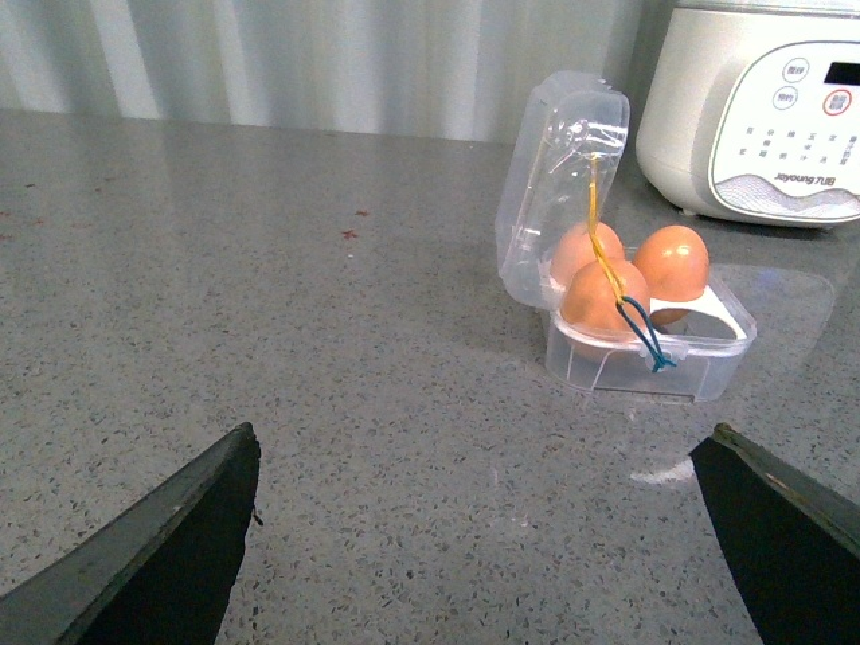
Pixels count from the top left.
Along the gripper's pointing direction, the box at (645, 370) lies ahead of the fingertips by 137 mm.
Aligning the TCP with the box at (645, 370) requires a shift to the right.
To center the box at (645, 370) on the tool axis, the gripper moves 96 mm right and 77 mm down.
